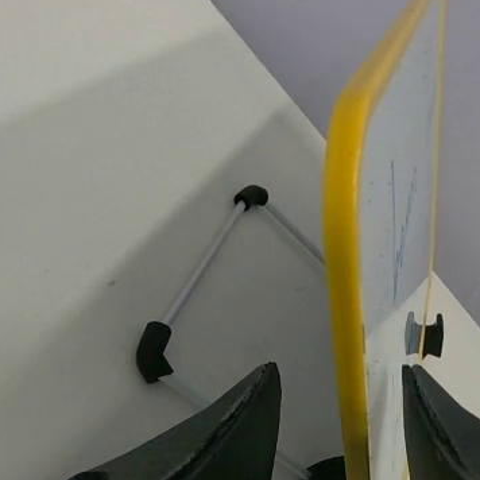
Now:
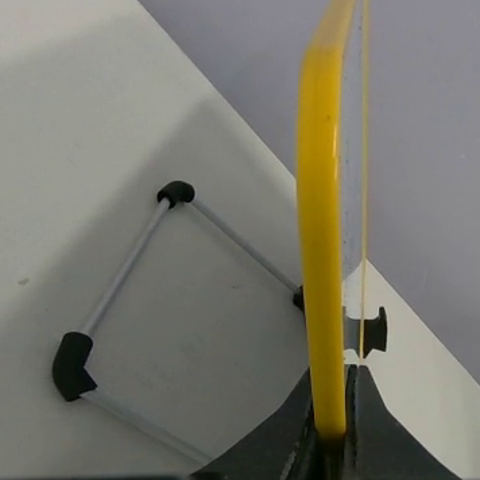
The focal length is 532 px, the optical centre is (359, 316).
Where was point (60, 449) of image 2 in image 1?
[140, 425]
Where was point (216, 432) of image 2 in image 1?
hidden
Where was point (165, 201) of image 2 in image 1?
[241, 204]
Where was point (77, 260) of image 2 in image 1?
[161, 258]
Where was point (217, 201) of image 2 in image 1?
[288, 205]
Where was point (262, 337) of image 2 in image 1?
[321, 335]
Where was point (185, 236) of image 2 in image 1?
[255, 237]
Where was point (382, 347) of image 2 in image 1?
[437, 350]
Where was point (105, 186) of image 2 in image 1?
[187, 190]
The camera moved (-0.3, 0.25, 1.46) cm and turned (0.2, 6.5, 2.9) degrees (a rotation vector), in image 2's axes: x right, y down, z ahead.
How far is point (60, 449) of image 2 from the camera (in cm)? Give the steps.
Match in image 1: (140, 425)
Lens distortion: too large to triangulate
Estimated depth ≈ 17.7 cm
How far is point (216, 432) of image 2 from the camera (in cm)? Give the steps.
Match in image 1: hidden, so can't triangulate
Estimated depth ≈ 23.8 cm
